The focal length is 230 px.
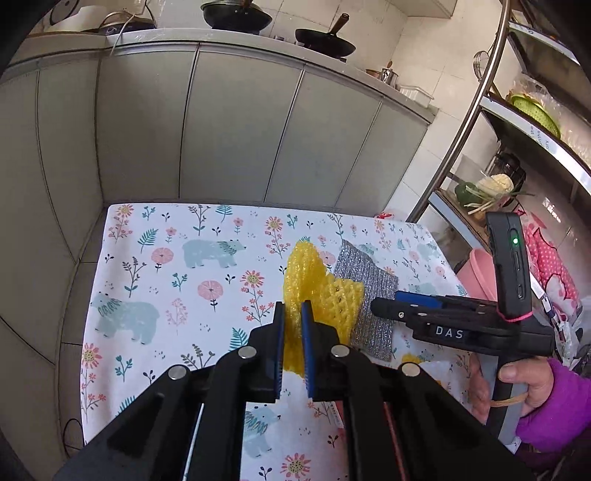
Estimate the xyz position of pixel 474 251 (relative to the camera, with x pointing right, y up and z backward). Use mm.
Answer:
(362, 0, -353)

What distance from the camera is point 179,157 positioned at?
757 millimetres

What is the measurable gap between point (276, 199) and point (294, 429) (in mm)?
1021

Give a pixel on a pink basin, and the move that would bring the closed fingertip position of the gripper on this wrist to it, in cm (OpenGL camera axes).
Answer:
[476,274], offset (32.5, -0.5, -17.8)

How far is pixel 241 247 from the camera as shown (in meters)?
0.234

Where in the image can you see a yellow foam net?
[314,285]

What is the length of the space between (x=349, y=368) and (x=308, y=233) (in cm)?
22.3

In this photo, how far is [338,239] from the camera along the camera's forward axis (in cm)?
29.7

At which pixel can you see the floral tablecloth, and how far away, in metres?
[166, 281], 0.177 metres

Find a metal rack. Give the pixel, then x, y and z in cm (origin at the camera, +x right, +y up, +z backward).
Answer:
(455, 150), at (50.4, 31.8, -53.0)

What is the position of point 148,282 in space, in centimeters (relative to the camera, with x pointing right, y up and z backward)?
(-12.8, -2.7, -16.9)

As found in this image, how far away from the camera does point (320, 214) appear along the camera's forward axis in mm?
302

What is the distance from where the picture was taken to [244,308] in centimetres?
18.6

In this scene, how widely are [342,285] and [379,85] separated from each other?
99.9cm

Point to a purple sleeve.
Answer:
(554,400)

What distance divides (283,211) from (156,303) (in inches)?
7.18

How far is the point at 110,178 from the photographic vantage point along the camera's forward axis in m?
0.677

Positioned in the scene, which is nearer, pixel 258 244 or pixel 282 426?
pixel 282 426

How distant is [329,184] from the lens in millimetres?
1090

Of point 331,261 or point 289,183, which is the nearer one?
point 331,261

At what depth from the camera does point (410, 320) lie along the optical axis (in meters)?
0.163

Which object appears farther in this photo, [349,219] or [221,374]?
[349,219]
